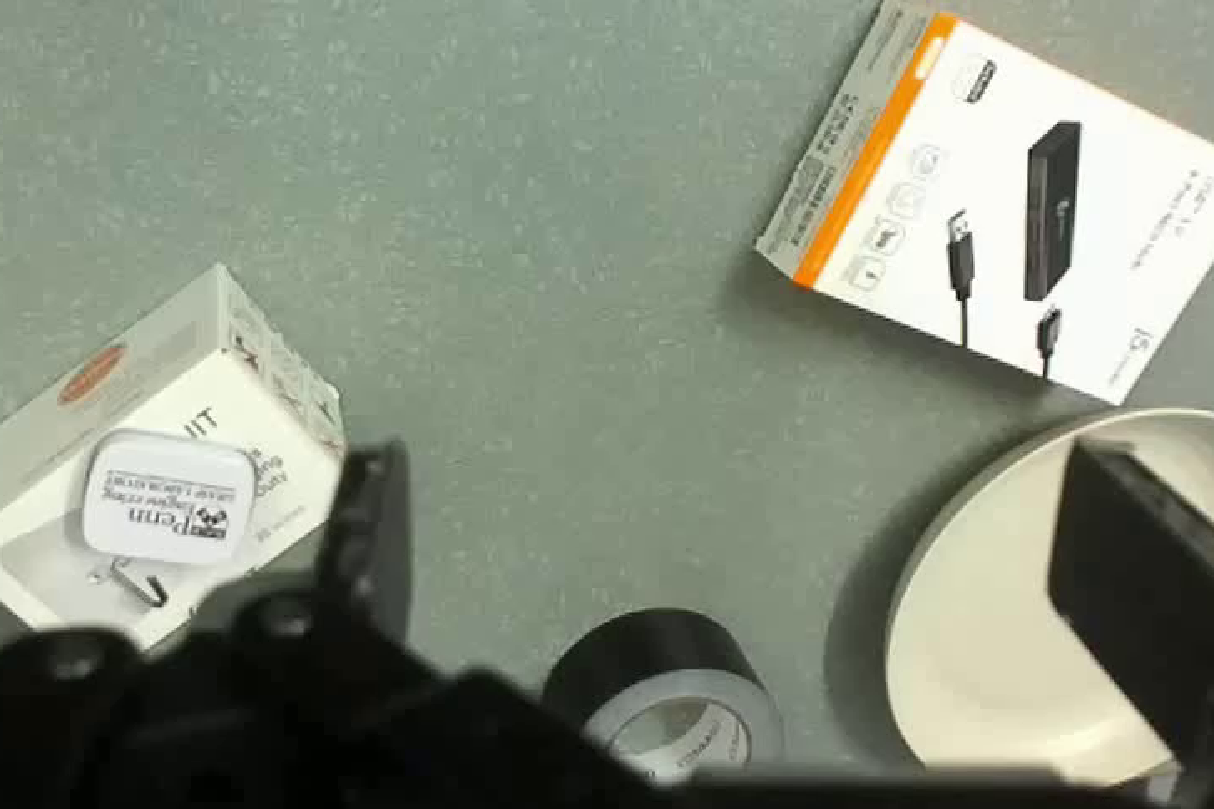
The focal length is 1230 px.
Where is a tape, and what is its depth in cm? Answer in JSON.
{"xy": [652, 682], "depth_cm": 60.3}
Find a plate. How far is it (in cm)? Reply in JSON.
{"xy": [1000, 696], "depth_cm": 71.5}
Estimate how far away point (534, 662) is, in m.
0.650
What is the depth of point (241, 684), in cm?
11.1
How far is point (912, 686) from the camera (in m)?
0.683
